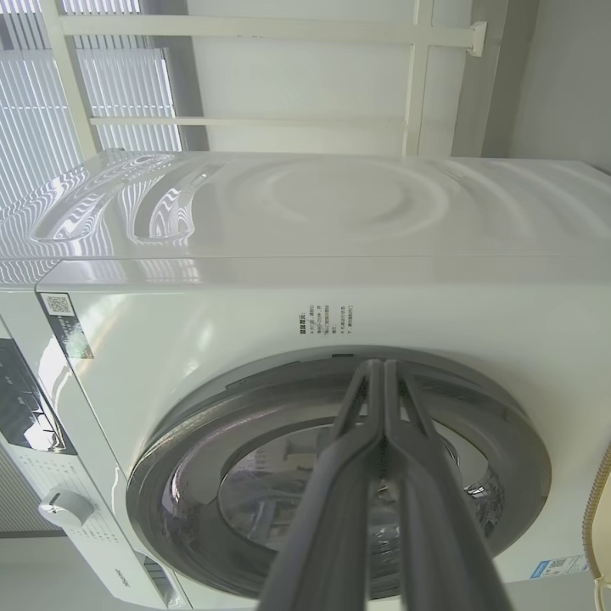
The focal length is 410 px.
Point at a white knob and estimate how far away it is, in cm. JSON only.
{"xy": [64, 507], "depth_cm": 45.3}
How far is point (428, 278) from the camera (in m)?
0.343
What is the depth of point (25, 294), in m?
0.311
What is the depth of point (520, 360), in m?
0.392
